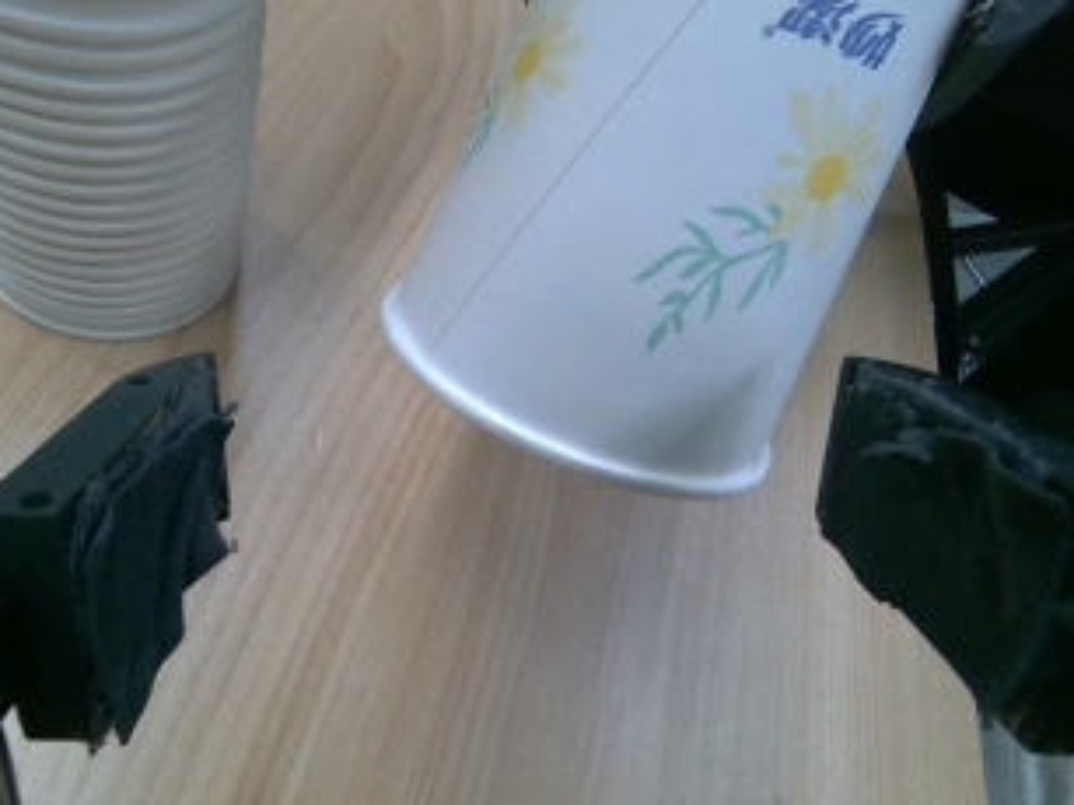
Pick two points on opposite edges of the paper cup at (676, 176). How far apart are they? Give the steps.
True size ≈ 5.4 cm
Edges: (489, 97), (853, 252)
Apparent size = √((853 - 489)² + (252 - 97)²) = 396 px
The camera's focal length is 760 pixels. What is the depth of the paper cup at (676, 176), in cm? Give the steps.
Distance from the camera = focal length · true size / apparent size = 760 · 5.4 / 396 = 10.4 cm
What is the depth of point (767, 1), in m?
0.088
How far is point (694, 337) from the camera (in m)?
0.100
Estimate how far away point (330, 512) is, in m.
0.195
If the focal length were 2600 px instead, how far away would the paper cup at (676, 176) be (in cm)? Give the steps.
Distance from the camera = focal length · true size / apparent size = 2600 · 5.4 / 396 = 35.5 cm
